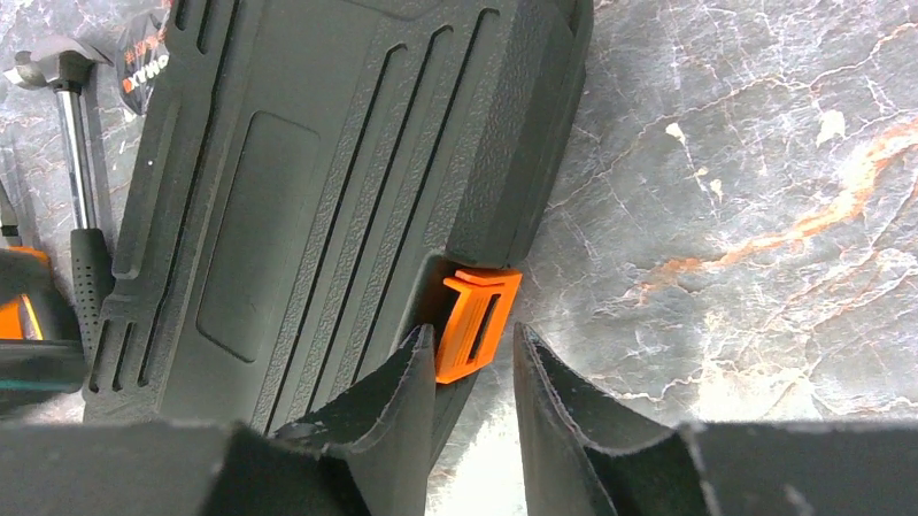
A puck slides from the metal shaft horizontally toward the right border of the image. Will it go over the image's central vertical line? Yes.
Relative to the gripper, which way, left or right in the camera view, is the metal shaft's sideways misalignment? Left.
